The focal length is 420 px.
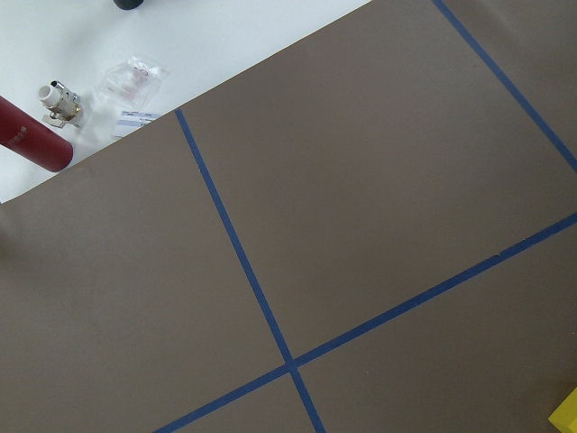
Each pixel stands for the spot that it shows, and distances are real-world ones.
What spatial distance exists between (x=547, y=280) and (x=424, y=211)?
0.151 m

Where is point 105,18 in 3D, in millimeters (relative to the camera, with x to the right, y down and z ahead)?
(-365, -399, 834)

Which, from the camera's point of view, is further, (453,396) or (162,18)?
(162,18)

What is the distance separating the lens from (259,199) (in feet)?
1.821

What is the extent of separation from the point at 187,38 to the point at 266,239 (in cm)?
46.1

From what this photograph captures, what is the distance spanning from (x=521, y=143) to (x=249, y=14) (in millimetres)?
517

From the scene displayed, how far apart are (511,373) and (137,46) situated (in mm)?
801

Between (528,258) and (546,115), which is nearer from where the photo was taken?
(528,258)

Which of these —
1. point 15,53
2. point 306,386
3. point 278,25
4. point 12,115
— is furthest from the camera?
point 15,53

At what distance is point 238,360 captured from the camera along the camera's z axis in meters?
0.500

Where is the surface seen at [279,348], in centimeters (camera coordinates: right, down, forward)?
(-1.1, 15.4, 49.5)

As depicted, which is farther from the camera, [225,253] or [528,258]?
[225,253]

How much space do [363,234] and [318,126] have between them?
0.162 meters

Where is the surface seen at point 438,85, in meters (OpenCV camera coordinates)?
(0.197, -0.175, 0.551)

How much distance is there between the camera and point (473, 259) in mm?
480

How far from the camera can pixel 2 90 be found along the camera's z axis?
2.767 feet

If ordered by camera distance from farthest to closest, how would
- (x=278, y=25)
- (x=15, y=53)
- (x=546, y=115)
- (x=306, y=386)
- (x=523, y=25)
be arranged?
(x=15, y=53)
(x=278, y=25)
(x=523, y=25)
(x=546, y=115)
(x=306, y=386)

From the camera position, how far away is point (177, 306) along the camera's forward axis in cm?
53.5

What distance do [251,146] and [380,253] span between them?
22.9cm

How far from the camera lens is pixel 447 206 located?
50.3cm

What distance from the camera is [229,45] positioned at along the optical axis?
0.749 m

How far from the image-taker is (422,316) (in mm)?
474

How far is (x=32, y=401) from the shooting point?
0.535 metres
